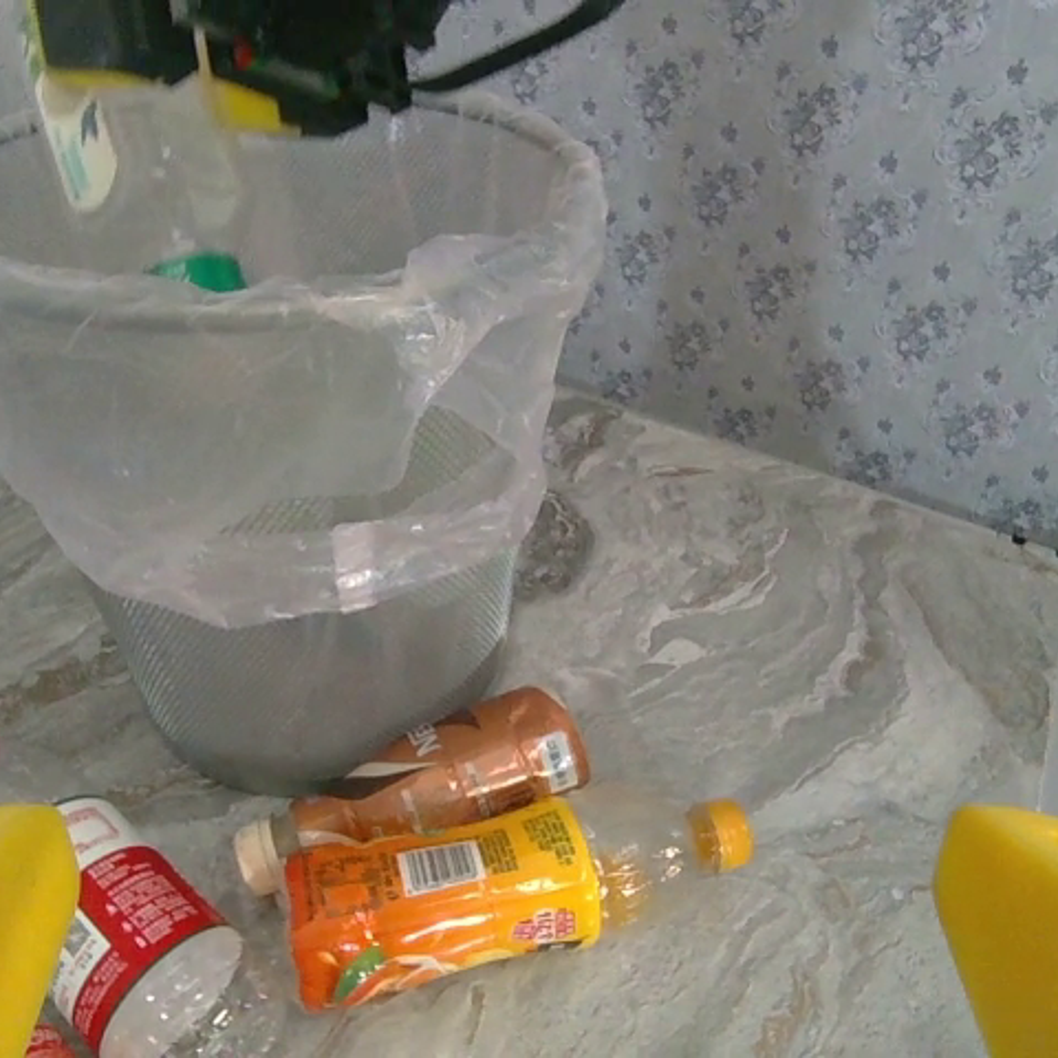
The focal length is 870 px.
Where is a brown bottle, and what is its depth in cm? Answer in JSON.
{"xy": [503, 754], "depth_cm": 39.4}
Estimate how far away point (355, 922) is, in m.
0.330
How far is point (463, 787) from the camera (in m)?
0.387
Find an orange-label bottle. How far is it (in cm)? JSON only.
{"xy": [395, 913], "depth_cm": 33.5}
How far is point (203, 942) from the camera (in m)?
0.329
